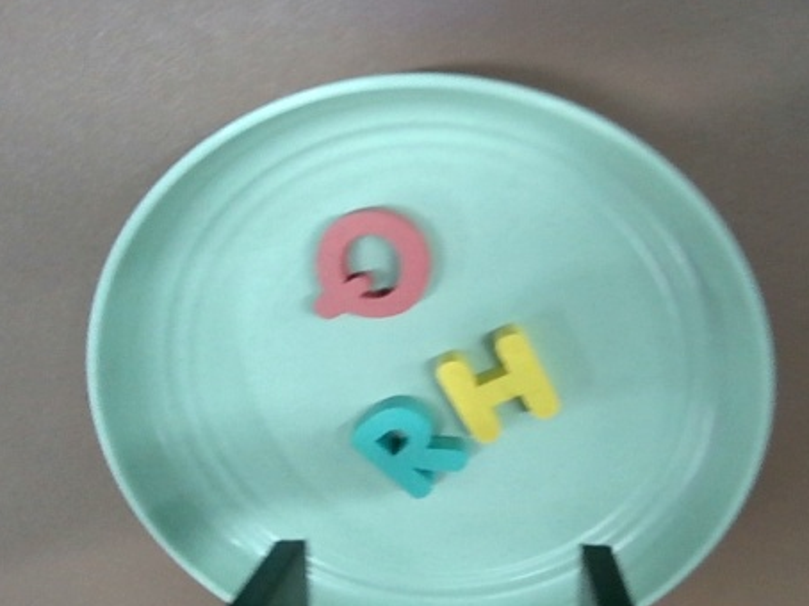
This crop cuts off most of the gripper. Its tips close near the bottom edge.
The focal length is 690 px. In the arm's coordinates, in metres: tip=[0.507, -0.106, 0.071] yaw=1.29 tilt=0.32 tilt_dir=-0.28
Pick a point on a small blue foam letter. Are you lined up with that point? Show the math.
Small blue foam letter: at (396, 435)
Spot straight below the gripper: (454, 448)
Gap right in the picture ≈ -0.019 m
Gap up in the picture ≈ 0.002 m
Picture right, in the arm's axes = (cos(yaw), sin(yaw)) = (cos(1.29), sin(1.29)) = (0.277, 0.961)
Picture up, in the arm's axes = (-sin(yaw), cos(yaw)) = (-0.961, 0.277)
Move = gap right × picture right + gap up × picture up = -0.019 × (0.277, 0.961) + 0.002 × (-0.961, 0.277) = (-0.007, -0.018) m
Target = tip + move = (0.507, -0.106) + (-0.007, -0.018) = (0.500, -0.124) m
Length of the move = √((-0.007)² + (-0.018)²) = 0.019 m
Lined up (within 0.02 m)? 0.019 < 0.02, so yes
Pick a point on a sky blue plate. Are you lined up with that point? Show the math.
Sky blue plate: at (228, 394)
Spot straight below the gripper: (454, 448)
Gap right in the picture ≈ -0.073 m
Gap up in the picture ≈ 0.016 m
Picture right, in the arm's axes = (cos(yaw), sin(yaw)) = (cos(1.29), sin(1.29)) = (0.277, 0.961)
Picture up, in the arm's axes = (-sin(yaw), cos(yaw)) = (-0.961, 0.277)
Move = gap right × picture right + gap up × picture up = -0.073 × (0.277, 0.961) + 0.016 × (-0.961, 0.277) = (-0.036, -0.066) m
Target = tip + move = (0.507, -0.106) + (-0.036, -0.066) = (0.471, -0.172) m
Length of the move = √((-0.036)² + (-0.066)²) = 0.075 m
Lined up (within 0.02 m)? 0.075 ≥ 0.02, so no
